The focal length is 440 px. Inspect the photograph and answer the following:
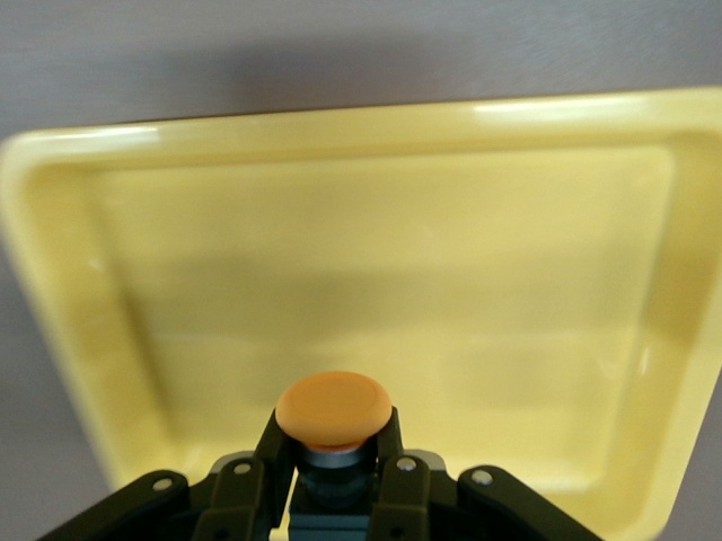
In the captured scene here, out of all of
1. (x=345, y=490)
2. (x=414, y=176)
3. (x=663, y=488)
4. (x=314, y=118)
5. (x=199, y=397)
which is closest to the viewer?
(x=345, y=490)

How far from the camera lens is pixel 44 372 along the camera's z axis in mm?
276

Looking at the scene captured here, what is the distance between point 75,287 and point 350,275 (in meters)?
0.146

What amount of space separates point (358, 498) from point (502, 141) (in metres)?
0.145

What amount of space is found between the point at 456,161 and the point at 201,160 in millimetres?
116

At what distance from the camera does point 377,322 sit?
0.237 metres

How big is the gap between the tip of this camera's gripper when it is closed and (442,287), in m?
0.095

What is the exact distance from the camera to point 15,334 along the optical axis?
0.867ft

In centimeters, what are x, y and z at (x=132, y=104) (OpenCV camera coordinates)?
(-10.6, -7.7, 19.9)

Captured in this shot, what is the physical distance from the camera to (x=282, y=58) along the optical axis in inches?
7.25

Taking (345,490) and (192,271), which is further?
(192,271)

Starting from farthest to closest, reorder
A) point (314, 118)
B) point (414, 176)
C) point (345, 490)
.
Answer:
point (414, 176) > point (314, 118) > point (345, 490)

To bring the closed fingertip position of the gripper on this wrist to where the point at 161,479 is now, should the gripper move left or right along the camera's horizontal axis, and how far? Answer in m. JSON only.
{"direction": "left", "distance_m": 0.040}

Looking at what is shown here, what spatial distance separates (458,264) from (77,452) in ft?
0.966

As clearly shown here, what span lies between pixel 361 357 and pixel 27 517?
31.4cm

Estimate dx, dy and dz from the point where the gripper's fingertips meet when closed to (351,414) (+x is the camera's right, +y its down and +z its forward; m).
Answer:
(0.007, -0.014, -0.023)

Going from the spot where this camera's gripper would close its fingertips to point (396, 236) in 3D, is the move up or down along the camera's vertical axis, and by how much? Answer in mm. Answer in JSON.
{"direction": "up", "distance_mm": 78}

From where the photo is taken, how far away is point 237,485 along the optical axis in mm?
110

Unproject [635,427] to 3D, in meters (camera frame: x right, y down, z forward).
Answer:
(0.147, 0.084, 0.233)

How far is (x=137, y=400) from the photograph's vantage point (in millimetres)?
271

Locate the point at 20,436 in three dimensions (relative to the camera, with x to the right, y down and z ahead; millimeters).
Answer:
(-240, 115, 303)

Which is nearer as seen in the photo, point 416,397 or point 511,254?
point 511,254

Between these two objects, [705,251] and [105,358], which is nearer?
[705,251]

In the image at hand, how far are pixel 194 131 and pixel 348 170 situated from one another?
0.068m

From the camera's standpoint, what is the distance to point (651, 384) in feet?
0.719

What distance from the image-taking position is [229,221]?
0.220 m

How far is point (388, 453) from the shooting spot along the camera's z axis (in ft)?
0.414
